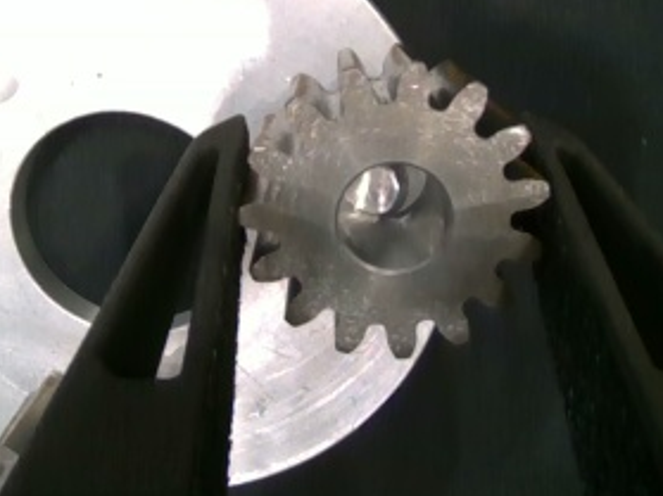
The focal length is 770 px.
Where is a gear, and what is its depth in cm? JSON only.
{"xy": [395, 155], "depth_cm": 9.9}
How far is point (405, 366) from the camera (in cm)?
17.2
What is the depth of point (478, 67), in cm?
15.5
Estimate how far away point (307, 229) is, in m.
0.103
